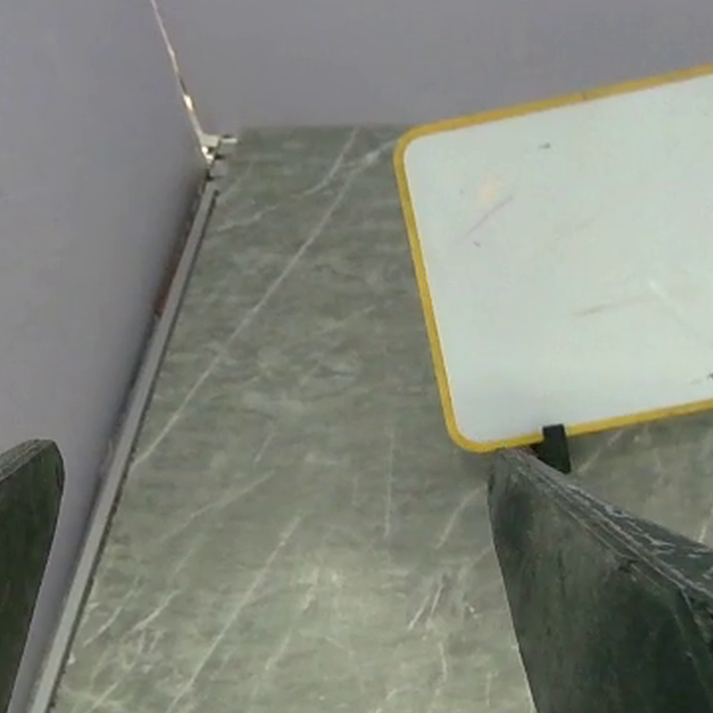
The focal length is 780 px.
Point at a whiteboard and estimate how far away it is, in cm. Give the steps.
Pixel: (644, 250)
Opposite edges: (627, 83), (693, 411)
Apparent span = √((693 − 627)² + (411 − 83)²) = 335 px
Real span ≈ 21.1 cm
Depth = focal length × real span ÷ apparent span = 780 × 21.1 ÷ 335 = 49.1 cm
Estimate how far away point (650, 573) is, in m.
0.086
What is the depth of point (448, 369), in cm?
49.6
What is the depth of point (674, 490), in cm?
48.4
